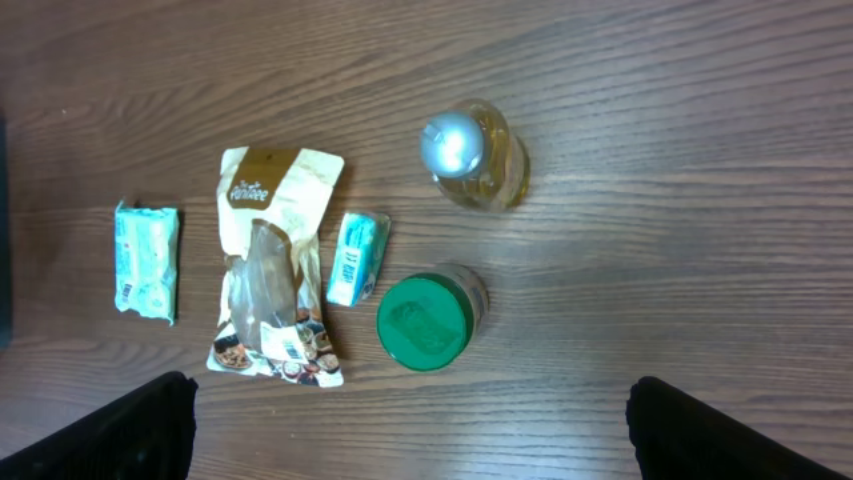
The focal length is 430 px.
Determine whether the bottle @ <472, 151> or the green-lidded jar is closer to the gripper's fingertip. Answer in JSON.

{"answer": "bottle"}

